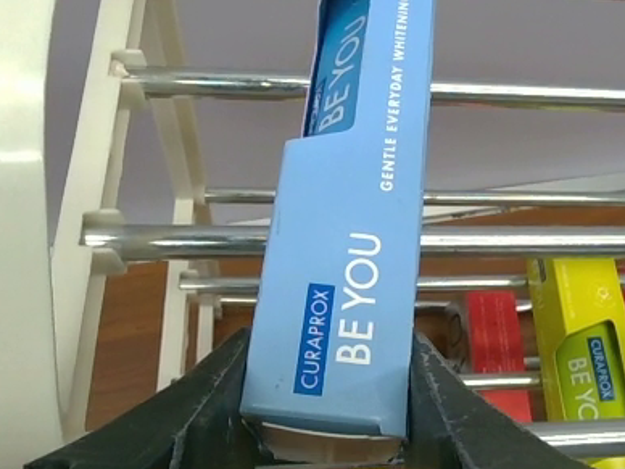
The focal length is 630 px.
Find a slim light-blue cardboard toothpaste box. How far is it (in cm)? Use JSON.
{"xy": [332, 327], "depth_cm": 12.9}
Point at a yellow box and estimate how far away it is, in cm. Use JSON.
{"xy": [583, 331], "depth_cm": 31.5}
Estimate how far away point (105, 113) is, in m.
0.18
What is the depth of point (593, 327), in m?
0.32
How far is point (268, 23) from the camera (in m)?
0.41
